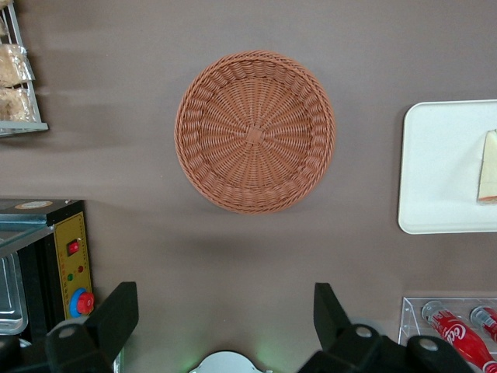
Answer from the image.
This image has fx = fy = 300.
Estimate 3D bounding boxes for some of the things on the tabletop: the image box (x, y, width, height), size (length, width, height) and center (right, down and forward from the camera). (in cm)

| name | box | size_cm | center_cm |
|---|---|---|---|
| round wicker basket | [175, 51, 160, 163] | [28.3, 28.3, 6.0] | [0.9, -9.6, 57.5] |

